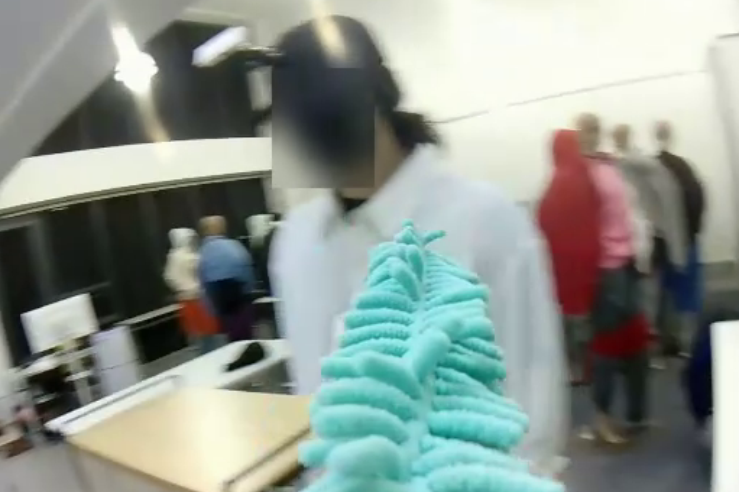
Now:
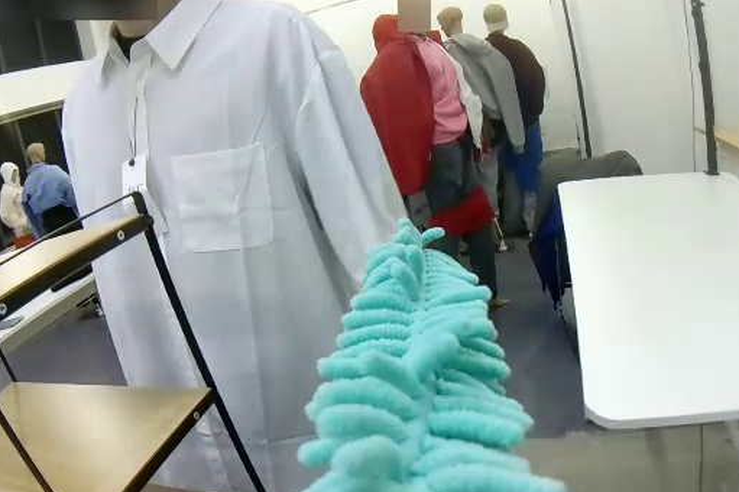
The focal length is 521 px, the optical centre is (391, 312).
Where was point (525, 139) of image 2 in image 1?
[686, 259]
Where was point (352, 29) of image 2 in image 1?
[522, 139]
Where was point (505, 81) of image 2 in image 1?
[670, 200]
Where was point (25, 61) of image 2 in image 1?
[206, 131]
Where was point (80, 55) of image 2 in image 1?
[256, 131]
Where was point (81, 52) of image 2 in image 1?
[258, 128]
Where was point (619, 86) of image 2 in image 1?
out of view
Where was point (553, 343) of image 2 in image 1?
[694, 470]
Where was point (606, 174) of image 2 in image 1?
out of view
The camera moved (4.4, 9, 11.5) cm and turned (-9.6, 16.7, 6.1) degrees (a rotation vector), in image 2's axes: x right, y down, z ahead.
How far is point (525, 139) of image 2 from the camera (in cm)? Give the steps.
Match in image 1: (686, 259)
Lens distortion: too large to triangulate
Depth ~ 311.4 cm
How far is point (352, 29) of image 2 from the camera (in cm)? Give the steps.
Match in image 1: (522, 139)
Lens distortion: too large to triangulate
Depth ~ 478.8 cm
